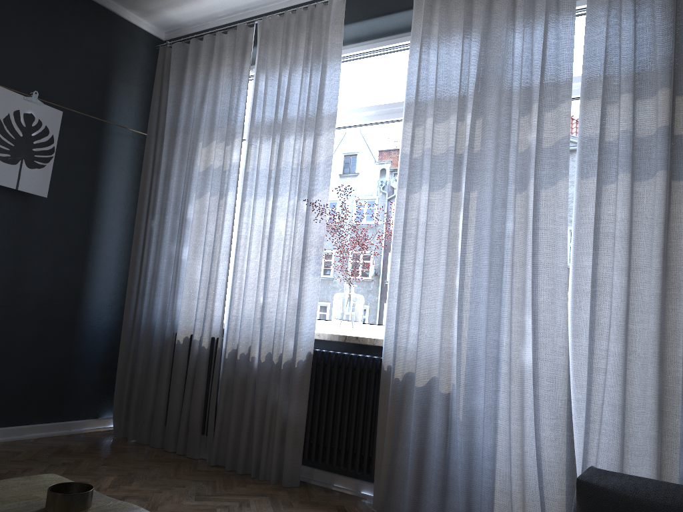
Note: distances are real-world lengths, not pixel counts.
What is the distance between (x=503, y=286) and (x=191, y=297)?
2048 mm

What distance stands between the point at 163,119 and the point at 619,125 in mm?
3018

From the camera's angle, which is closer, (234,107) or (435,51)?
(435,51)

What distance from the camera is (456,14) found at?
9.95 ft

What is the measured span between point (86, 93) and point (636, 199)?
3.49 m

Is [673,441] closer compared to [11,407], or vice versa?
[673,441]

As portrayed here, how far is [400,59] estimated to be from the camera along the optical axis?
3.64m

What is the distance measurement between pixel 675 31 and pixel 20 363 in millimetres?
3941

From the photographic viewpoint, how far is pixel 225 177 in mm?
3746

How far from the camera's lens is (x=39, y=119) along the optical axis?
12.0 ft

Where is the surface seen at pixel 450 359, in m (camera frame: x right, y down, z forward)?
(0.51, 0.44, 2.74)

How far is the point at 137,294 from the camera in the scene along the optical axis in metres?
4.07

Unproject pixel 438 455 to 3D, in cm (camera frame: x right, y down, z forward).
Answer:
(44, 87, 270)

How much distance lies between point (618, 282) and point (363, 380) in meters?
1.31

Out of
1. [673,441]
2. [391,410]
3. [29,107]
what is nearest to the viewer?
[673,441]

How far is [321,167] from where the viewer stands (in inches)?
132

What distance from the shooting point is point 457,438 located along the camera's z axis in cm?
267

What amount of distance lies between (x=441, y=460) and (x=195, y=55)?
3.10 m

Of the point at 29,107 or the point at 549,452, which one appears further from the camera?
the point at 29,107

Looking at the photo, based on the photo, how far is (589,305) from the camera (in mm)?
2468

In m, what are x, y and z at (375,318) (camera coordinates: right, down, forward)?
(0.20, 0.31, 3.49)

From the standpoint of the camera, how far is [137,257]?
4.14m

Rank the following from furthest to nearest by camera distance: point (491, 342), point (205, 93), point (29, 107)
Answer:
point (205, 93) > point (29, 107) > point (491, 342)
